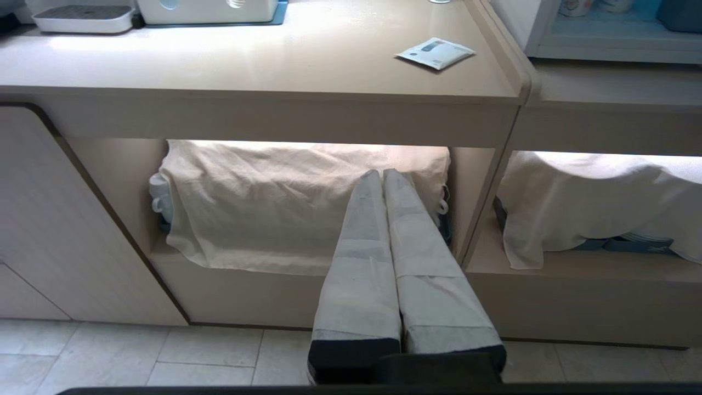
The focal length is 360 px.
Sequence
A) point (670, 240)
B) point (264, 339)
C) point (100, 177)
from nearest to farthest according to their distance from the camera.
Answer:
point (100, 177) < point (670, 240) < point (264, 339)

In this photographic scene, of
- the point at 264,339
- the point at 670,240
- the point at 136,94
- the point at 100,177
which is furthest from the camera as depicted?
the point at 264,339

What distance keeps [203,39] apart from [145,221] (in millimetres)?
489

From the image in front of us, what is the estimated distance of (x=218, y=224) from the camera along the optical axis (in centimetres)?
94.6

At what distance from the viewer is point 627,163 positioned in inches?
32.47

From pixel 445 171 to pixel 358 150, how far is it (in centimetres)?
22.5

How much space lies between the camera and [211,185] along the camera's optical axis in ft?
3.00

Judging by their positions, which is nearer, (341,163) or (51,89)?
(51,89)

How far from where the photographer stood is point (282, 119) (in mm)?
607

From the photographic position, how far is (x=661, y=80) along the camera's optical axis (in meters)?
0.59

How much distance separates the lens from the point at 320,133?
2.050 ft

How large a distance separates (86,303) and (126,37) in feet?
2.81

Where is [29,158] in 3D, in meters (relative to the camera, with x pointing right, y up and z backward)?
(-0.628, 0.084, -0.700)

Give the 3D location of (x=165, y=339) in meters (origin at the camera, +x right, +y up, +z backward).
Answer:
(-0.624, -0.466, -1.206)

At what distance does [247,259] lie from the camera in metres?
0.94

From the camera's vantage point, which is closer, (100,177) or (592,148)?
(592,148)

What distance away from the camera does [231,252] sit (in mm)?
954

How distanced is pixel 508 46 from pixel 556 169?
346mm

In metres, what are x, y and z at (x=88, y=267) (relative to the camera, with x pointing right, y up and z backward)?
(-0.717, -0.182, -0.976)

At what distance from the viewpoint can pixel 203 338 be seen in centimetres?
120.5

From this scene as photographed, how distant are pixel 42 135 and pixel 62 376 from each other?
900 mm

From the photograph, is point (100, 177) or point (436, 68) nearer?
point (436, 68)

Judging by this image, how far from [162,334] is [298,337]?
1.532 ft
